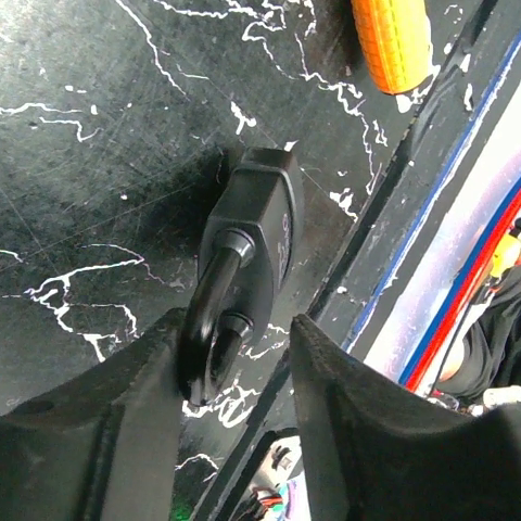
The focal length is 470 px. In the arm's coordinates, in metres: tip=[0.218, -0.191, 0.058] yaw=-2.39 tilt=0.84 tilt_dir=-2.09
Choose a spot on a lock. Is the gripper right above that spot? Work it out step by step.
Lock: pixel (252, 233)
Spot straight below the gripper: (223, 311)
Error right in the image ≈ 0.012 m
Error up in the image ≈ 0.024 m
Image right, in the arm's axes = (cos(yaw), sin(yaw)) = (cos(-2.39), sin(-2.39)) = (-0.731, -0.683)
Image up, in the arm's axes = (-sin(yaw), cos(yaw)) = (0.683, -0.731)
Move = error right · image right + error up · image up = 0.012 · (-0.731, -0.683) + 0.024 · (0.683, -0.731) = (0.008, -0.026) m
Target = tip + move = (0.218, -0.191) + (0.008, -0.026) = (0.226, -0.217) m
Length of the move = √(0.008² + (-0.026)²) = 0.027 m
Lined up (within 0.02 m)? 0.027 ≥ 0.02, so no
